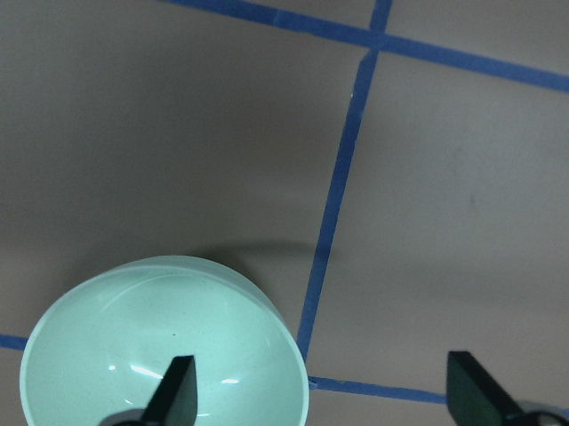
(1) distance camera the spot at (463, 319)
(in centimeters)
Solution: 28 centimetres
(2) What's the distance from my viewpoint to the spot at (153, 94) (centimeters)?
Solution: 24 centimetres
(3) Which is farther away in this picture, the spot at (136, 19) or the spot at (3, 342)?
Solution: the spot at (3, 342)
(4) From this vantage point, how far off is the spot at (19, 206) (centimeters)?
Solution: 25 centimetres
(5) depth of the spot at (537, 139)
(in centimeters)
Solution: 26 centimetres
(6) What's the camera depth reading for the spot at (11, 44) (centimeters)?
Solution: 23 centimetres
